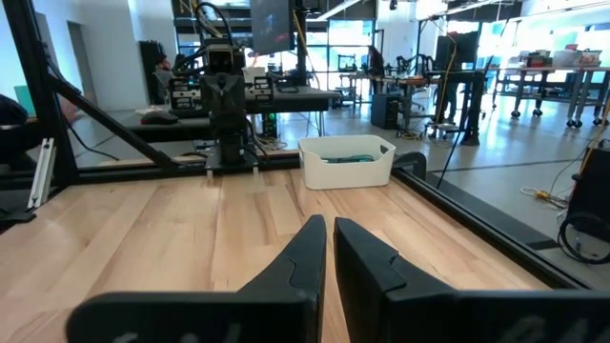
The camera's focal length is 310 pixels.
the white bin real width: 18.9 cm
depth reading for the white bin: 63.2 cm
